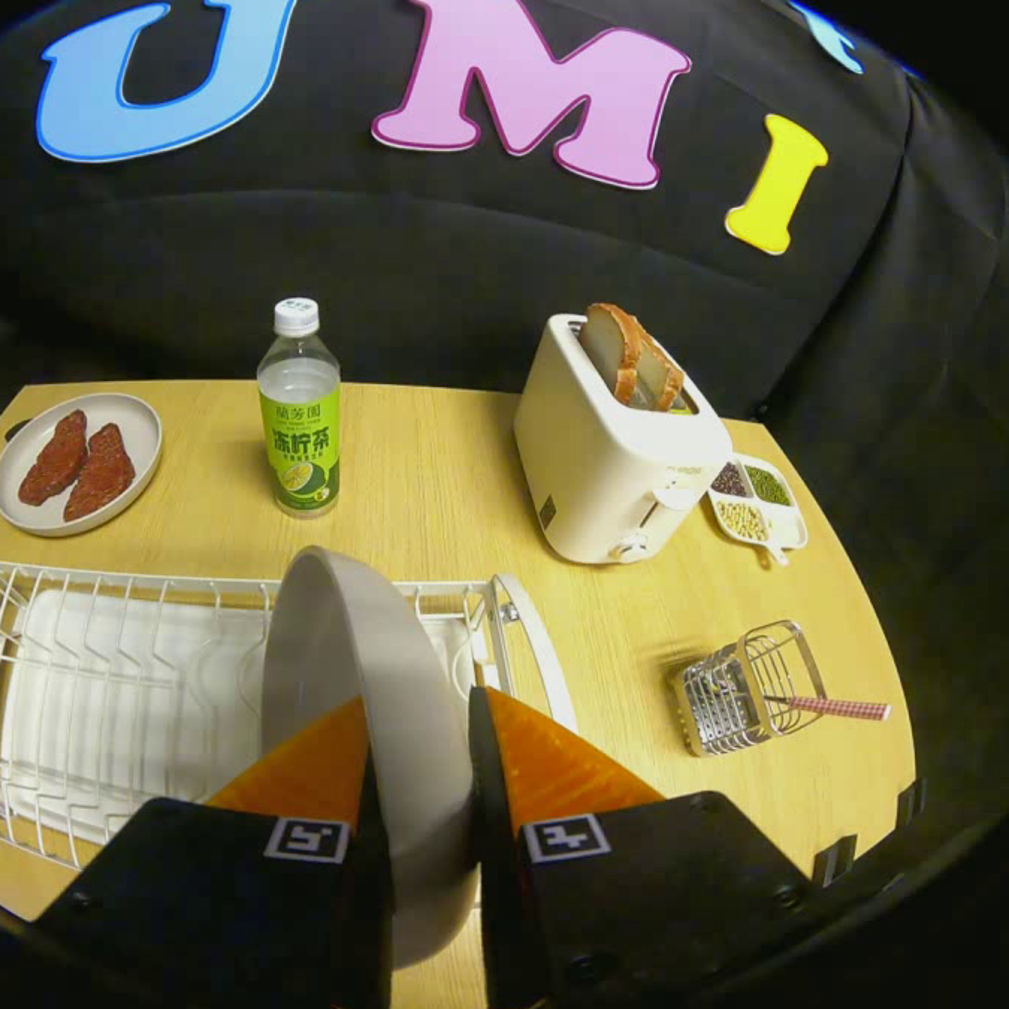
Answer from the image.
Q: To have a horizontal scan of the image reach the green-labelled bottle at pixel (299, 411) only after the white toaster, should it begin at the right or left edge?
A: right
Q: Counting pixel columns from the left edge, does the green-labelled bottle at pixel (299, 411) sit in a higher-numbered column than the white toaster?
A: no
